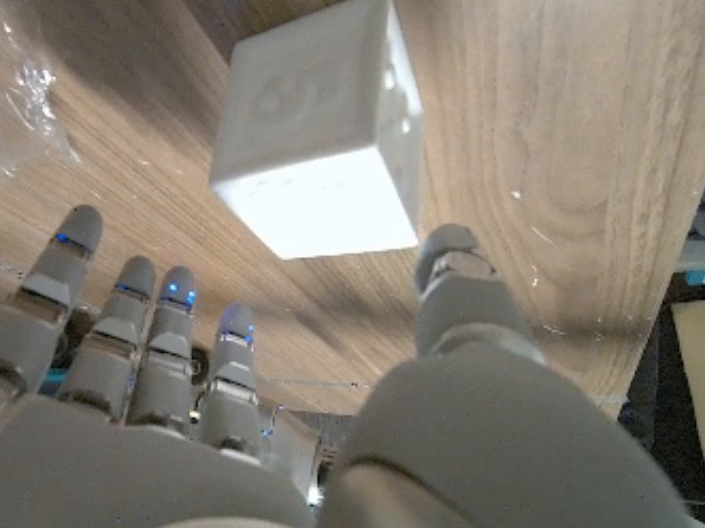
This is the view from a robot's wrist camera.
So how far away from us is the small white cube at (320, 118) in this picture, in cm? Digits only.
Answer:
14.2
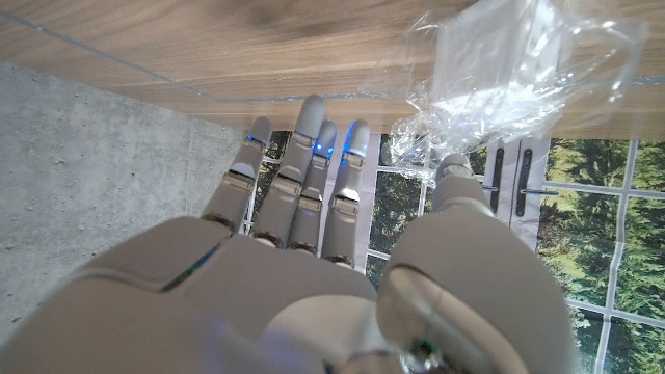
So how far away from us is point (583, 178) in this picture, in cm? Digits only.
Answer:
42.5
